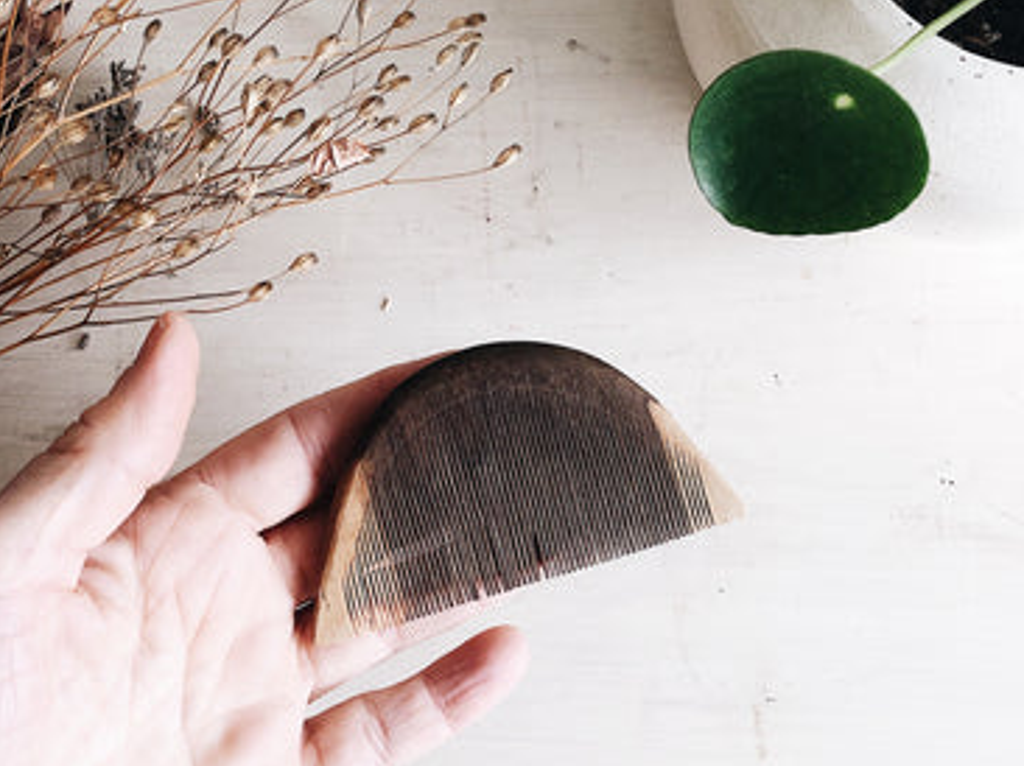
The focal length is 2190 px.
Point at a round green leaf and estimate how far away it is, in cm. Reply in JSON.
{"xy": [807, 146], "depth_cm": 40.2}
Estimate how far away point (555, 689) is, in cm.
49.7
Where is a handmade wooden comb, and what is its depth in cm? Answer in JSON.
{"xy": [507, 487], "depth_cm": 46.4}
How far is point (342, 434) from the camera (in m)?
0.476
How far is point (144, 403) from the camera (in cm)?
43.6
